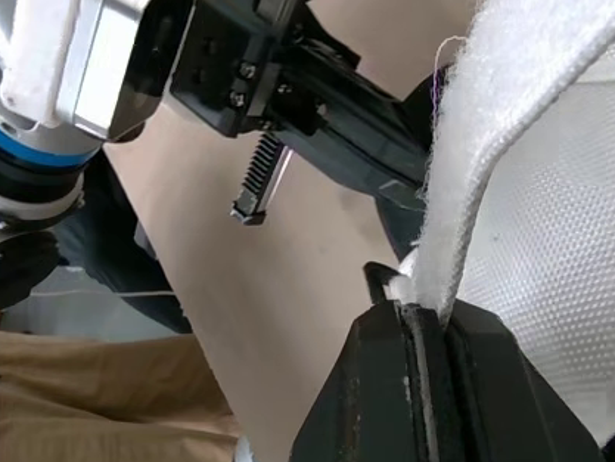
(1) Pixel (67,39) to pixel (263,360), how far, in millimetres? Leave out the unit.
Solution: 174
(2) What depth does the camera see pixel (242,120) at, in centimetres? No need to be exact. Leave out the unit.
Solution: 19
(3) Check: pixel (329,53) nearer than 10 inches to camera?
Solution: yes
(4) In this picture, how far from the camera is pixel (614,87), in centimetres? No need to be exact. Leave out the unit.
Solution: 13
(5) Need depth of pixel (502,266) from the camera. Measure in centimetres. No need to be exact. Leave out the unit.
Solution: 13
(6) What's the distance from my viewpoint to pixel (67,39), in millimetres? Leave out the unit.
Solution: 162
